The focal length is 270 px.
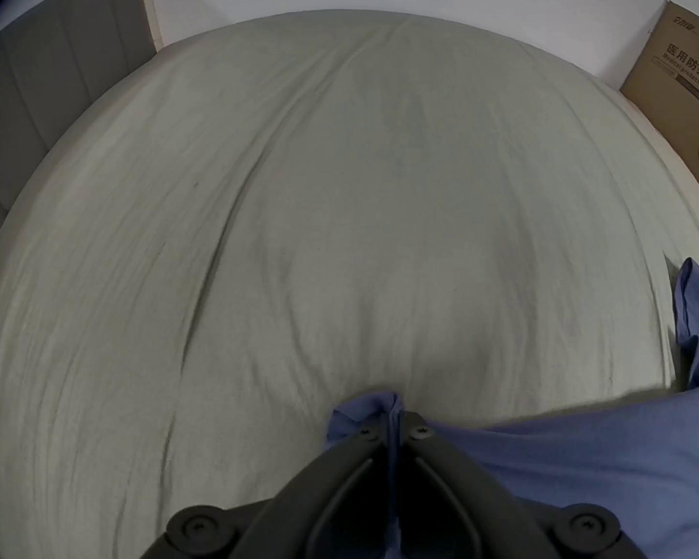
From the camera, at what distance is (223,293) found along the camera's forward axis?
10.9 centimetres

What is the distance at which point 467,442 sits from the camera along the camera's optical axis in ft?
0.271

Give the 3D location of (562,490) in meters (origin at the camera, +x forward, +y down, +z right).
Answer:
(0.074, 0.097, 0.095)

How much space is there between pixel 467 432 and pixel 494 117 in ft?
0.754

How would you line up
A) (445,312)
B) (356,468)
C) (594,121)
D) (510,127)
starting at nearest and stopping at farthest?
(356,468), (445,312), (510,127), (594,121)

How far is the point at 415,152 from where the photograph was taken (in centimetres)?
15.0

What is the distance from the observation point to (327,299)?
10.7 cm

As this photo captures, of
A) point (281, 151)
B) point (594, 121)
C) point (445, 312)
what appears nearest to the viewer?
point (445, 312)

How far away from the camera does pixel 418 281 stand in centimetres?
11.0

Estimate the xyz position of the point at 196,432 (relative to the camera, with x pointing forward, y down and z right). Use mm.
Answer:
(83, 55, -60)

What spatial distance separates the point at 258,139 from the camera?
0.161 metres

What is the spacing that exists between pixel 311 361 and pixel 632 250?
21.5 cm

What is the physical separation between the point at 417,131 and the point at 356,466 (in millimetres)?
186

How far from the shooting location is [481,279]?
110mm

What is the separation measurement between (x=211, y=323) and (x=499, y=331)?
11.7cm

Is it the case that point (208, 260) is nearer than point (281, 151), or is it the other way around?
point (208, 260)

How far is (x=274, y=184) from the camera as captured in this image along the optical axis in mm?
139

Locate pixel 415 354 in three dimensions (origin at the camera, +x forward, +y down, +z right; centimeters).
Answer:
(9.6, 2.8, 2.4)

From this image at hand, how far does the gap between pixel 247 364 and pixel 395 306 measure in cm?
6.1

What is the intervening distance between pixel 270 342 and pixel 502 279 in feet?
0.330

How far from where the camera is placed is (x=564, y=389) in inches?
3.34

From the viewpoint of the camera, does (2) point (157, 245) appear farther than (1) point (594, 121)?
No

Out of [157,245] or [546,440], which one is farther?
[157,245]
